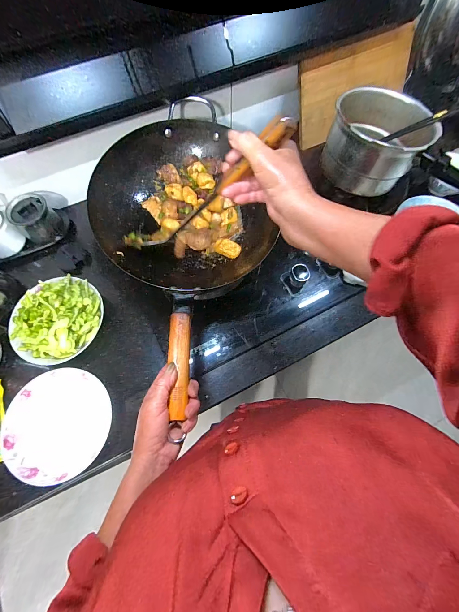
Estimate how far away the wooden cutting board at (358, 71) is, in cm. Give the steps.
Edges: (414, 21), (302, 149)
True size ≈ 42.7 cm
Apparent size = √((414 − 302)² + (149 − 21)²) = 170 px
Focal length ≈ 270 px
Distance from the camera = focal length × true size ÷ apparent size = 270 × 42.7 ÷ 170 = 67.8 cm
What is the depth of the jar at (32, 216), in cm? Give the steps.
Edges: (17, 196), (58, 240)
True size ≈ 13.1 cm
Apparent size = √((58 − 17)² + (240 − 196)²) = 60 px
Distance from the camera = focal length × true size ÷ apparent size = 270 × 13.1 ÷ 60 = 59.0 cm
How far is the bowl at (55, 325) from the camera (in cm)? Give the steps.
Edges: (9, 319), (102, 319)
True size ≈ 17.7 cm
Apparent size = 102 − 9 = 93 px
Distance from the camera = focal length × true size ÷ apparent size = 270 × 17.7 ÷ 93 = 51.4 cm
